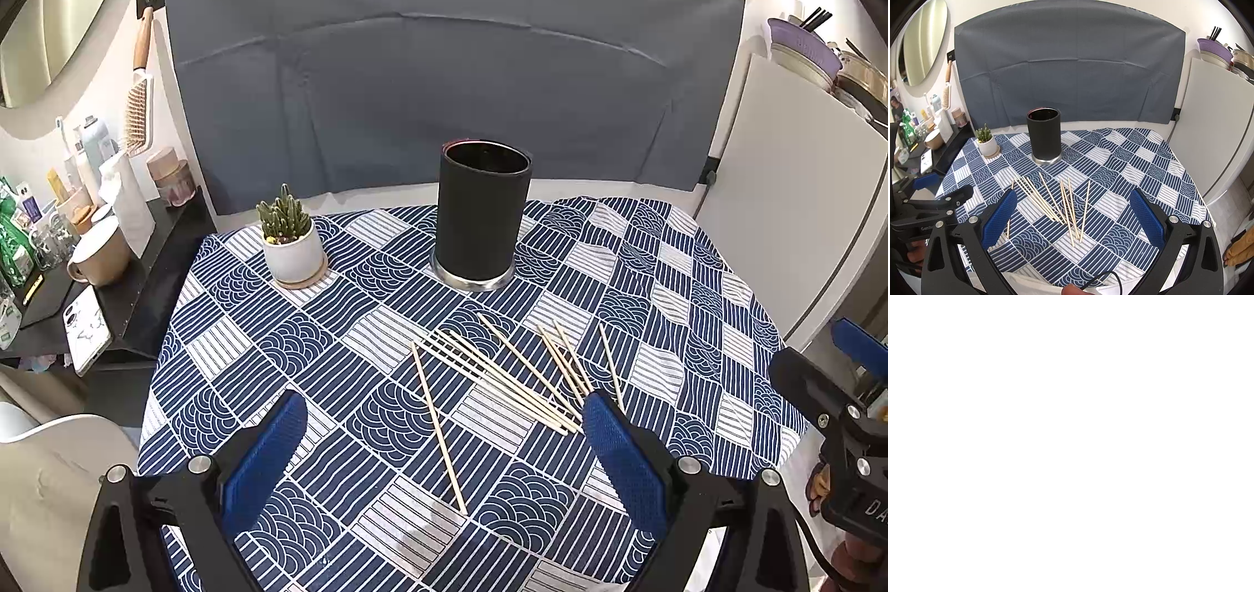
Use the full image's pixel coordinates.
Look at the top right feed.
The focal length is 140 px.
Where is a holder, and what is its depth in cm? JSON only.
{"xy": [1044, 138], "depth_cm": 41.6}
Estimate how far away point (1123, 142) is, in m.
0.578
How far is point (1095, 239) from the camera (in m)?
0.278
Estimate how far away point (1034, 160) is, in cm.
48.0
